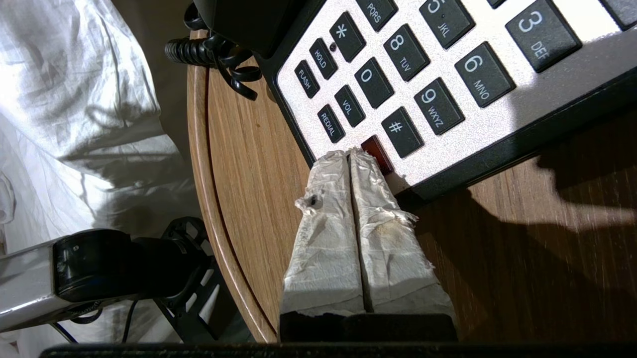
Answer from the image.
Is it untrue that the red button seen at x=376, y=151 is not right of the handset?
yes
To touch the hash key seen at x=401, y=132 and then the handset, should the gripper travel to the right or left?
left
If you spun the picture half a turn, which of the hash key seen at x=401, y=132 or the handset would sit lower in the frame?
the handset
